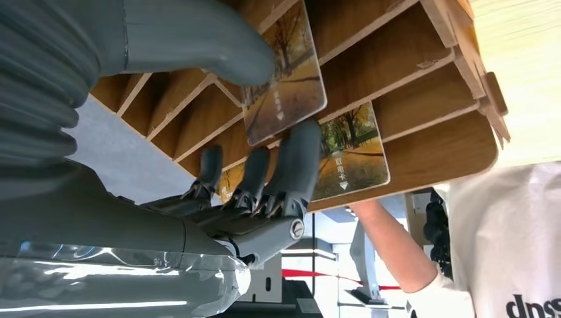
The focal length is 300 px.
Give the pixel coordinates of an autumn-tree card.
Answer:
(286, 99)

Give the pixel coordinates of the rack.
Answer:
[424, 72]

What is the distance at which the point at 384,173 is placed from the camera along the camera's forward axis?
12.8cm
